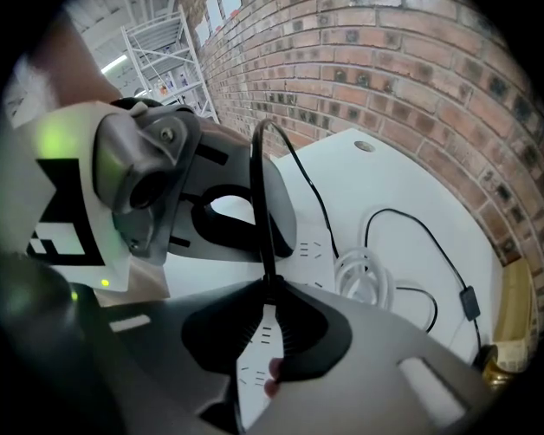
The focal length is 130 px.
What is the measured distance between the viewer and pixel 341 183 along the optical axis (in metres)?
0.218

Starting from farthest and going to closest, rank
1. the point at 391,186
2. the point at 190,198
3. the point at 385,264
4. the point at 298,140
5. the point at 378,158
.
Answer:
the point at 298,140 → the point at 378,158 → the point at 391,186 → the point at 385,264 → the point at 190,198

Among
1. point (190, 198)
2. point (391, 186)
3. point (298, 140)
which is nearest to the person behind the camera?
point (190, 198)

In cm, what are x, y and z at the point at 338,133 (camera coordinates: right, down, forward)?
(19.4, -24.5, 32.2)

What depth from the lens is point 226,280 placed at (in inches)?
6.08

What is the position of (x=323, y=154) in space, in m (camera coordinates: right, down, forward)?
(0.117, -0.142, 0.269)

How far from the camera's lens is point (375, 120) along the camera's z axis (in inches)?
10.49

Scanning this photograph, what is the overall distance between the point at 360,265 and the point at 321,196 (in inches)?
4.95

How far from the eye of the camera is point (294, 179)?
234 mm

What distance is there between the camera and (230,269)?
16.1cm

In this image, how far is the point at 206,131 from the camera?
6.8 centimetres

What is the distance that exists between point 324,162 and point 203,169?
0.817 feet

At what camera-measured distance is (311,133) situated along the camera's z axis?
1.652 feet

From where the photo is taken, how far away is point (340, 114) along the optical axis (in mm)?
345

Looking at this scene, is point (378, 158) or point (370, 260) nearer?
point (370, 260)

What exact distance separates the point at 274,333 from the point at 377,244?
16.8 centimetres

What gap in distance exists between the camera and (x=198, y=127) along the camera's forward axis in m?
0.062

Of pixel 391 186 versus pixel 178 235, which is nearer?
pixel 178 235

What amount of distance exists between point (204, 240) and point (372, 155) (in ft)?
1.247

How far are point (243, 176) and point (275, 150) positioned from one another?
852mm

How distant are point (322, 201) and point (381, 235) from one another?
0.103m

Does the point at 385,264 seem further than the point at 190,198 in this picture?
Yes

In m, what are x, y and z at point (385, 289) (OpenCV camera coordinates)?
(0.093, 0.059, 0.079)
